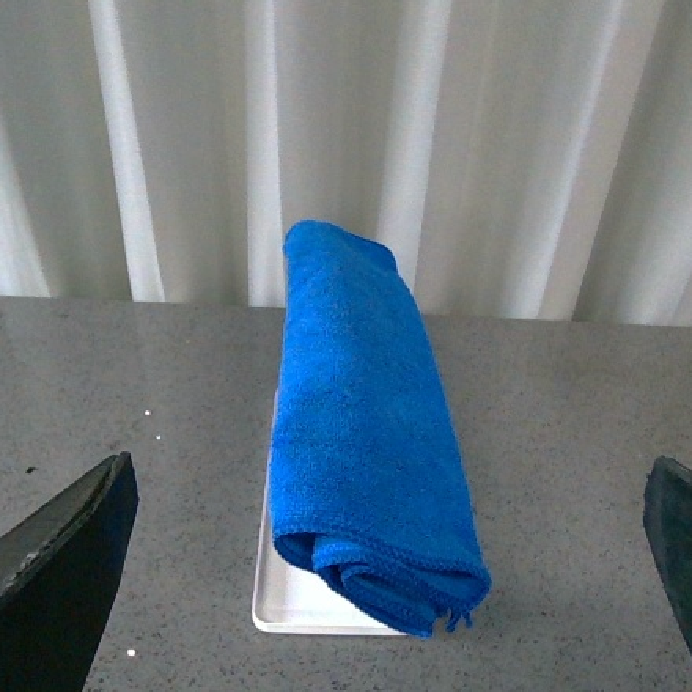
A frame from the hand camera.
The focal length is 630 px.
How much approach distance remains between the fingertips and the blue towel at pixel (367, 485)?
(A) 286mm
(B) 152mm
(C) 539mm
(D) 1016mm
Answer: B
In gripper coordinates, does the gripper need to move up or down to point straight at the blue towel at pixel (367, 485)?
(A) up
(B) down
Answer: B
